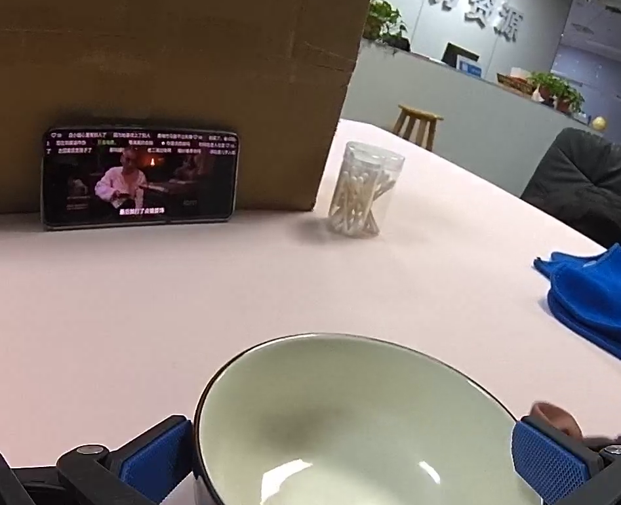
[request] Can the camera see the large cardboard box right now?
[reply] yes
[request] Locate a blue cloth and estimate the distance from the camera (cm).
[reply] (619, 308), 39.3 cm
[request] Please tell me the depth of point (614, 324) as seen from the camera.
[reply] I'd estimate 36.2 cm.
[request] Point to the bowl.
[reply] (357, 452)
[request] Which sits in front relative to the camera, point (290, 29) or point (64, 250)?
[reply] Point (64, 250) is in front.
